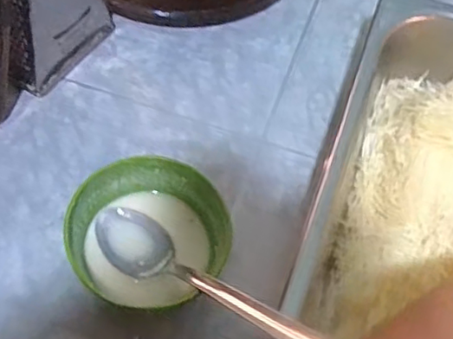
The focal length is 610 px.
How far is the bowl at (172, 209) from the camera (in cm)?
36.6
